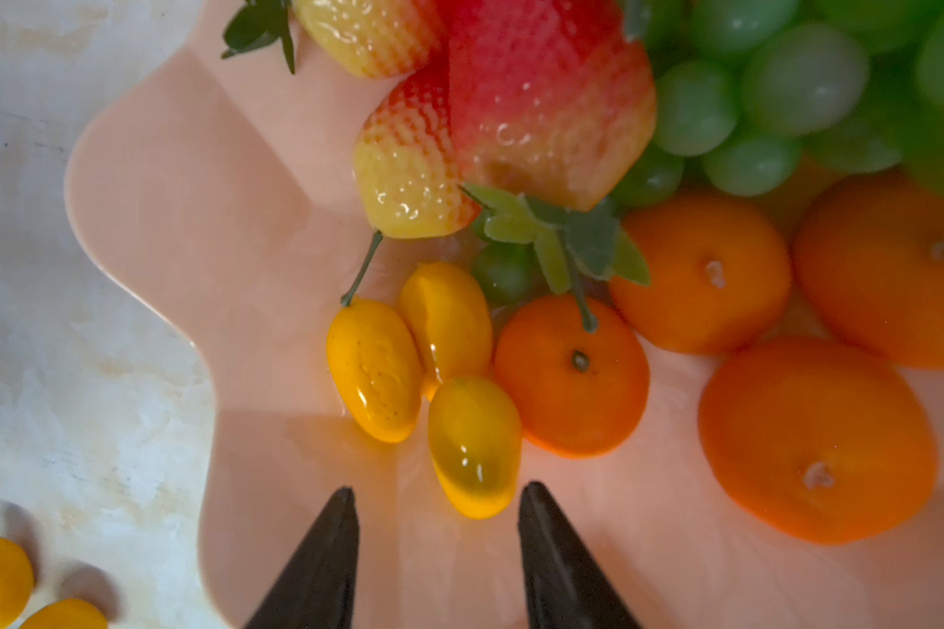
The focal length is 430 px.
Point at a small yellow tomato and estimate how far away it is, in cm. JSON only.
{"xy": [474, 418], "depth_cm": 10.6}
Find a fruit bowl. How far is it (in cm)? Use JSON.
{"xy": [214, 208], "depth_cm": 11.7}
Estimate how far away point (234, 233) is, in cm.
12.0
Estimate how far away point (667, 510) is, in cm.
12.1
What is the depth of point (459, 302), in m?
0.122
